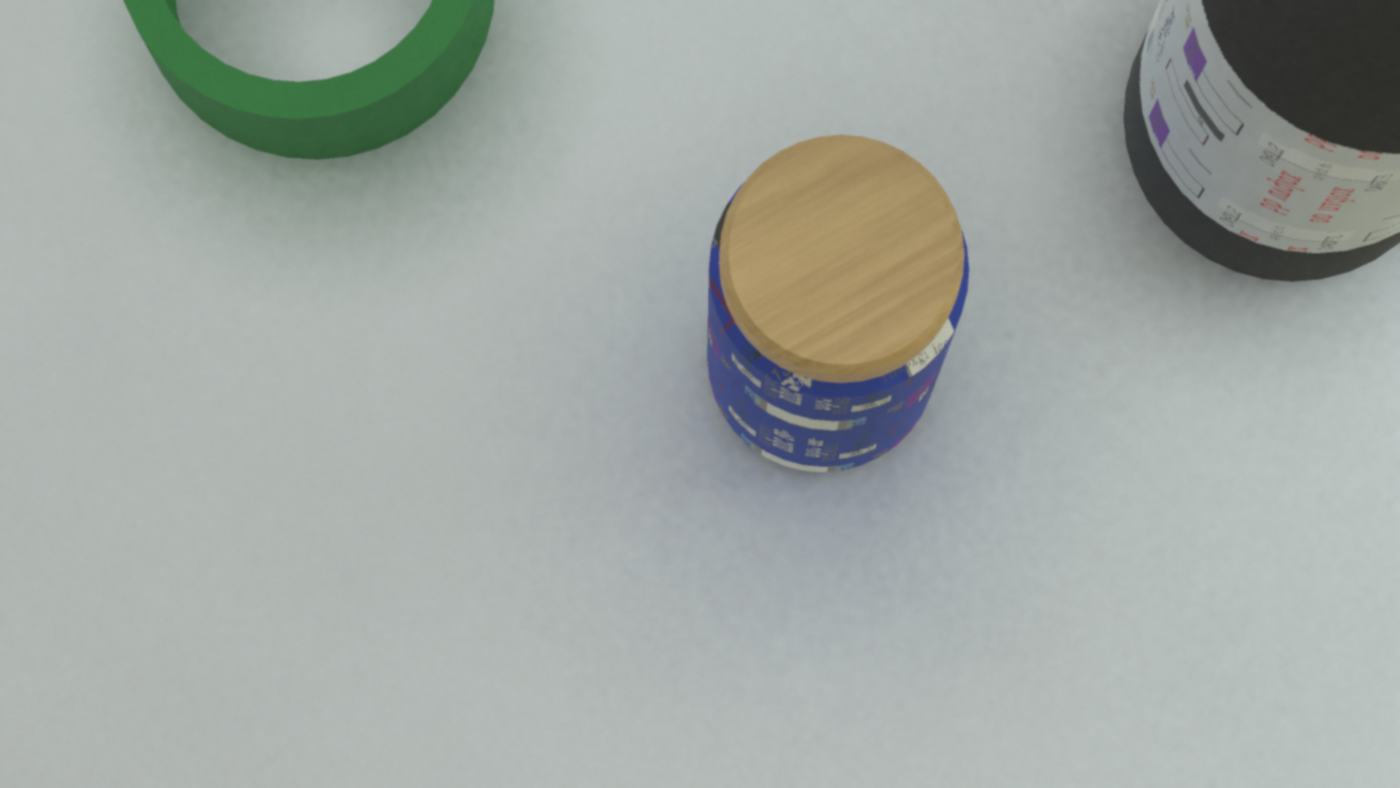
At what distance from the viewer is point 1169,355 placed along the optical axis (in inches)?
40.78

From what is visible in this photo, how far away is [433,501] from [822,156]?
0.188 m

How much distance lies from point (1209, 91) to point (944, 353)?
8.7cm

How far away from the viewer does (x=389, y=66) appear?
0.998 metres

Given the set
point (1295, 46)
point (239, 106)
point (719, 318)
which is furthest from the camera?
point (239, 106)

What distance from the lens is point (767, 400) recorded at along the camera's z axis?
93.6 centimetres

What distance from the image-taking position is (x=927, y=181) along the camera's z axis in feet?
2.921

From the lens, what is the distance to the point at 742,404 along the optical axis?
0.971 metres

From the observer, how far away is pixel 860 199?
0.890 meters

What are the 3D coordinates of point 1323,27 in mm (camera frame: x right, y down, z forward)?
(129, -76, 813)

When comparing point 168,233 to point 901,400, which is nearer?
point 901,400

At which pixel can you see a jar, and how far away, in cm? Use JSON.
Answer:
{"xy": [833, 301], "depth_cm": 88.6}

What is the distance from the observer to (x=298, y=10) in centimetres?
105.0

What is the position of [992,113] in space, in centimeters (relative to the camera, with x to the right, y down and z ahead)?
(7.8, -7.5, 104.6)

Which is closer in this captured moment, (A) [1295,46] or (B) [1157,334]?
(A) [1295,46]

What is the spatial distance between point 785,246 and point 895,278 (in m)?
0.026

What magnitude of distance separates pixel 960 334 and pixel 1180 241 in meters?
0.064

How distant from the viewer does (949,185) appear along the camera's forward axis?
41.06 inches
